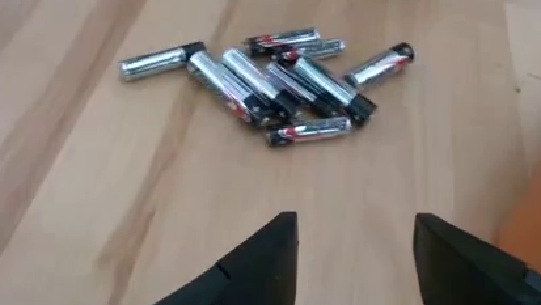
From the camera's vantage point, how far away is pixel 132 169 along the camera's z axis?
0.633ft

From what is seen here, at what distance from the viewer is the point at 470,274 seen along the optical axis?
71 millimetres

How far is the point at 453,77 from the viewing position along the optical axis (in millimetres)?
254

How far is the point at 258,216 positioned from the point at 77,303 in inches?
2.96

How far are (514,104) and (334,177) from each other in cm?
13.6

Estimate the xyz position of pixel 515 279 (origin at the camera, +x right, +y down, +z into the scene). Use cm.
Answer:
(4.0, 2.1, 6.6)

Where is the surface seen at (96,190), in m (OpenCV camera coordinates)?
(-0.072, 0.016, 0.186)

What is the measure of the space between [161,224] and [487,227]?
155 mm

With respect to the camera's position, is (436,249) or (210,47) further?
(210,47)

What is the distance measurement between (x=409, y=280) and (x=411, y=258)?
1.1 cm

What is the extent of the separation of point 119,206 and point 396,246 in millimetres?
122

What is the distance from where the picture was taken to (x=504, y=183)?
0.219m

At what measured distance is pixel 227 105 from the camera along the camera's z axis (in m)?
0.218

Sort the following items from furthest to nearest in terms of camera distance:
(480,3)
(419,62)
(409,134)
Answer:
1. (480,3)
2. (419,62)
3. (409,134)

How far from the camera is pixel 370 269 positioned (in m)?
0.184

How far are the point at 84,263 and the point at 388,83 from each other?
0.178 meters

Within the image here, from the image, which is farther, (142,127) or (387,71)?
(387,71)

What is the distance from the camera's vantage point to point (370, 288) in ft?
0.590

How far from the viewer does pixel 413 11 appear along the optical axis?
0.922ft

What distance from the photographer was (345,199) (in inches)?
7.90

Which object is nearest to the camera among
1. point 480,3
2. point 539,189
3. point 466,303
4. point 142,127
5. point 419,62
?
point 466,303

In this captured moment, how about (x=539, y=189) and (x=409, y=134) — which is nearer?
(x=539, y=189)

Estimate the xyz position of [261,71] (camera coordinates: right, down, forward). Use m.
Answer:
(-0.004, -0.041, 0.220)
